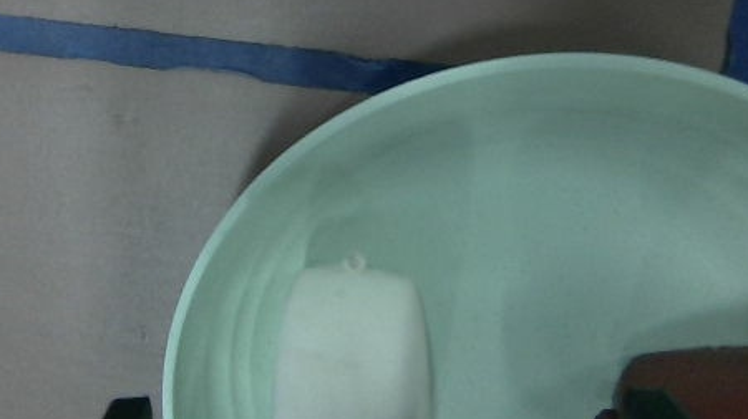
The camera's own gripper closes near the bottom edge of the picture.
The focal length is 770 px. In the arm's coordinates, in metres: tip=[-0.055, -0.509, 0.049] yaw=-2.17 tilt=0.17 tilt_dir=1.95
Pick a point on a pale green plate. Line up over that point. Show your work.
Pale green plate: pixel (586, 211)
Where the gripper would land: (386, 322)
Gap right in the image: about 0.051 m
Gap up in the image: about 0.029 m
Image right, in the arm's axes = (cos(yaw), sin(yaw)) = (cos(-2.17), sin(-2.17)) = (-0.564, -0.826)
Image up, in the arm's axes = (-sin(yaw), cos(yaw)) = (0.826, -0.564)
Move = gap right * image right + gap up * image up = 0.051 * (-0.564, -0.826) + 0.029 * (0.826, -0.564) = (-0.005, -0.058) m
Target = tip + move = (-0.055, -0.509) + (-0.005, -0.058) = (-0.060, -0.567) m
Length of the move = sqrt((-0.005)^2 + (-0.058)^2) = 0.058 m
Lined up already (within 0.02 m)? 0.058 >= 0.02, so no
